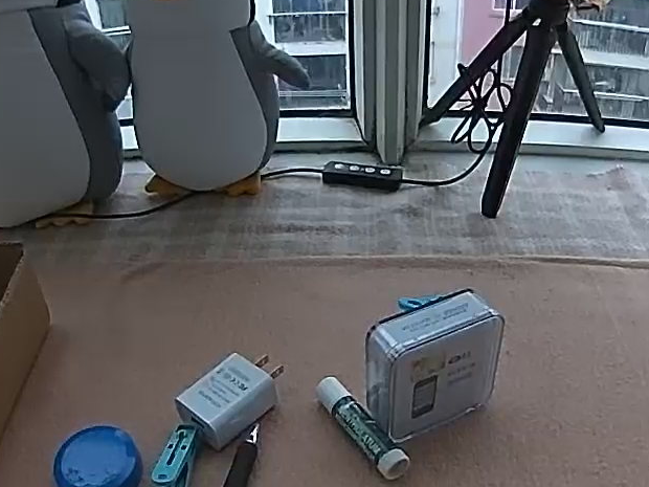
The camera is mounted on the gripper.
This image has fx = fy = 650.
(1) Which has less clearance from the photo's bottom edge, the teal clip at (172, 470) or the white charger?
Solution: the teal clip
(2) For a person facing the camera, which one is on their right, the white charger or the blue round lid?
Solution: the blue round lid
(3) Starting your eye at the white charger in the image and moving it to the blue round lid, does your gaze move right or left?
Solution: left
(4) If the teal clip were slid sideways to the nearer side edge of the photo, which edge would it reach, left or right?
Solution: left
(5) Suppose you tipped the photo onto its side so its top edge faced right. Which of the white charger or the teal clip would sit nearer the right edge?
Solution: the white charger
